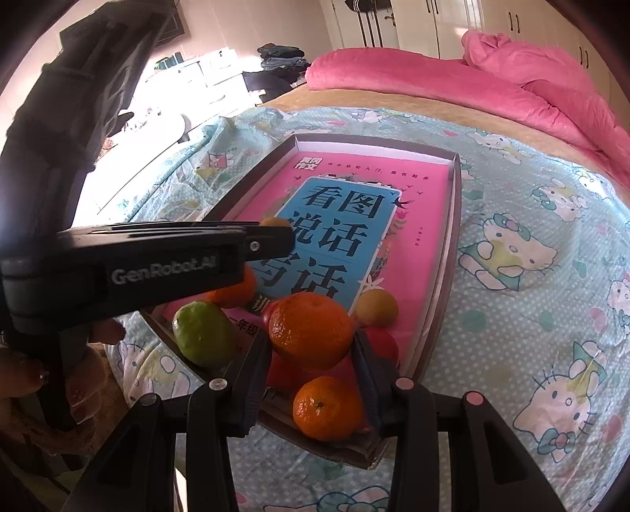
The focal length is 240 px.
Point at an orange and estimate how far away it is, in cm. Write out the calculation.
Position in the image: (311, 329)
Edges: (274, 309), (348, 351)
Size in pixels = sqrt((348 - 274)^2 + (351 - 309)^2) = 85 px
Actual size: about 4.0 cm
Depth = focal length * actual size / size in pixels = 240 * 4.0 / 85 = 11.3 cm
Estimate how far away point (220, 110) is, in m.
1.081
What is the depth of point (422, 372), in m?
0.118
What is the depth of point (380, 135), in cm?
32.6
